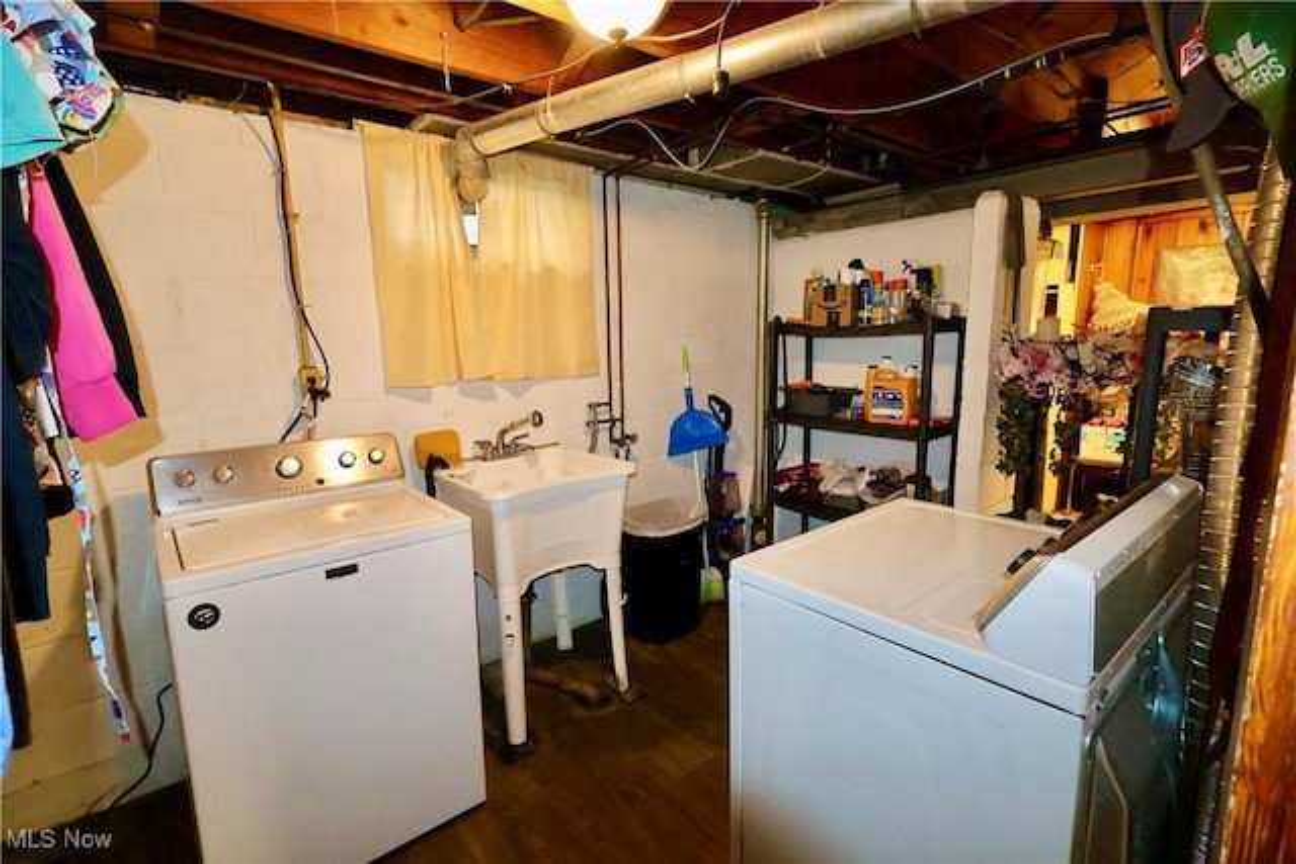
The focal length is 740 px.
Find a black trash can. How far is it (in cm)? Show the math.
Location: (663, 567)
Endpoints: (659, 642), (667, 498)
Size in the image = sqrt((667 - 659)**2 + (642 - 498)**2) = 144 px
True size ~ 56.4 cm
Distance = focal length * true size / size in the image = 740 * 56.4 / 144 = 289.8 cm
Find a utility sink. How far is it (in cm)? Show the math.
Location: (541, 543)
Endpoints: (523, 743), (537, 448)
Size in the image = sqrt((537 - 523)**2 + (743 - 448)**2) = 295 px
True size ~ 93.8 cm
Distance = focal length * true size / size in the image = 740 * 93.8 / 295 = 235.3 cm
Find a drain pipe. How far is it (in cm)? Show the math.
Location: (760, 385)
Endpoints: (760, 547), (764, 199)
Size in the image = sqrt((764 - 760)**2 + (547 - 199)**2) = 348 px
True size ~ 166.3 cm
Distance = focal length * true size / size in the image = 740 * 166.3 / 348 = 353.6 cm
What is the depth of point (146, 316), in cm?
203.1
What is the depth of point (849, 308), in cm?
295.2
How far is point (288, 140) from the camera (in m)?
2.196
